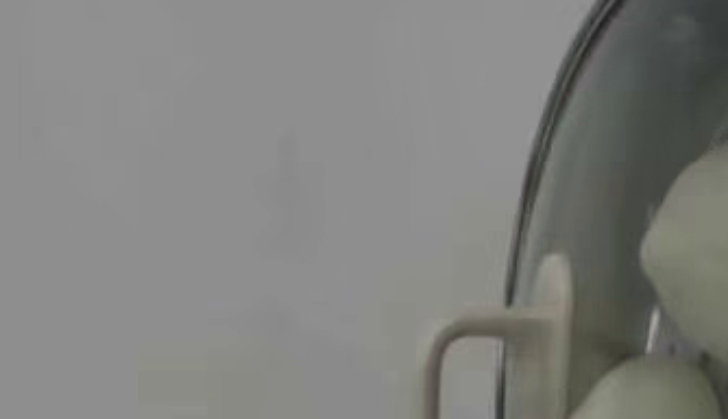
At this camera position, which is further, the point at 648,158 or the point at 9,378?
the point at 9,378

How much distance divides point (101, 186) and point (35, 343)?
12.3 centimetres

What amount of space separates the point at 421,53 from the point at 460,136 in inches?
2.47

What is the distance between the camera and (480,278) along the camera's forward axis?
513 millimetres

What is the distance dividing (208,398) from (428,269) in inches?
7.23

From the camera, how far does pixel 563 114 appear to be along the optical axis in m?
0.286

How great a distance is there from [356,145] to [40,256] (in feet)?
0.779

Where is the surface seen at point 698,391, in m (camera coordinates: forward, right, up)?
(0.282, 0.134, -0.073)

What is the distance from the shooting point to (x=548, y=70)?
0.514 metres

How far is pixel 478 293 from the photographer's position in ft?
1.685

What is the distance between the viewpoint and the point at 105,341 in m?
0.504

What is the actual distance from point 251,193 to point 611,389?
293 millimetres

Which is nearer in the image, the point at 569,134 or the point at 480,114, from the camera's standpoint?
the point at 569,134

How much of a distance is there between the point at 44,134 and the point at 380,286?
0.256 meters

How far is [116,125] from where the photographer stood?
1.645 ft

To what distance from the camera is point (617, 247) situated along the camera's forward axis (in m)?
0.317

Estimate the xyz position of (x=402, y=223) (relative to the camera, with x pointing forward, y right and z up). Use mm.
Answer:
(511, 27, -11)

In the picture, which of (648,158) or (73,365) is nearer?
(648,158)

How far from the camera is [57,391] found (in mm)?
503

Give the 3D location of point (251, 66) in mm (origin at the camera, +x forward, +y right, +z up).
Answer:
(504, -77, 96)

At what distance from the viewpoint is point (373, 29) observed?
0.508 meters
